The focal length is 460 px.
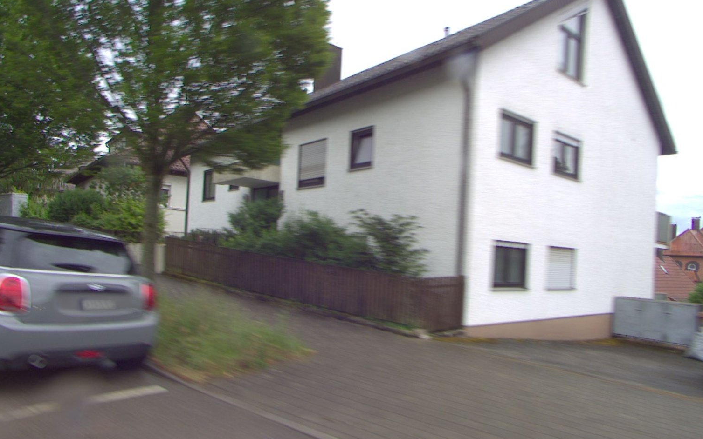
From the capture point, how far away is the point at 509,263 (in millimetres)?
10120

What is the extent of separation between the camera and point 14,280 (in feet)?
12.3

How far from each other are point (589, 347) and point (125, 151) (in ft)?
36.6

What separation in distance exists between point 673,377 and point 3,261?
1020 centimetres

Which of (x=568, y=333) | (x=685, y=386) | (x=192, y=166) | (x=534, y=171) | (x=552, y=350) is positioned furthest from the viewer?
(x=192, y=166)

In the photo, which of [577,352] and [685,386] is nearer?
[685,386]

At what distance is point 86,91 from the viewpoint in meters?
7.18

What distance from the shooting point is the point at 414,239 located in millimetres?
8716

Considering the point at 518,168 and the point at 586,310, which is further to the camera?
the point at 586,310

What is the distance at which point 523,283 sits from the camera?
10.3 metres

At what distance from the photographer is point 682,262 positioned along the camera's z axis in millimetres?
54893

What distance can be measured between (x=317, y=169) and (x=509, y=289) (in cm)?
629

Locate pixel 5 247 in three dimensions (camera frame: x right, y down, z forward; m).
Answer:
(-3.06, 0.24, 4.00)

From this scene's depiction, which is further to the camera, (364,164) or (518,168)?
(364,164)

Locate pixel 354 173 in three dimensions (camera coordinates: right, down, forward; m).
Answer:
(0.07, -1.14, 12.06)

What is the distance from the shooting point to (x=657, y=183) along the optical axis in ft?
50.7

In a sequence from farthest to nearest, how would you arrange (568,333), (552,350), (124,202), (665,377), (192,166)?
(192,166)
(124,202)
(568,333)
(552,350)
(665,377)

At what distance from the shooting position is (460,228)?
9.12 meters

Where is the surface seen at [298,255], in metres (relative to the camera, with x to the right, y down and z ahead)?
(-1.20, 0.79, 10.34)

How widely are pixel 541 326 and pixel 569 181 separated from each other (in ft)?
11.7

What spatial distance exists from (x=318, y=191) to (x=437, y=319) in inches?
234

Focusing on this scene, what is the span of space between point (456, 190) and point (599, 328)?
6.80 m

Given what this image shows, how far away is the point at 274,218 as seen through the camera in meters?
13.2
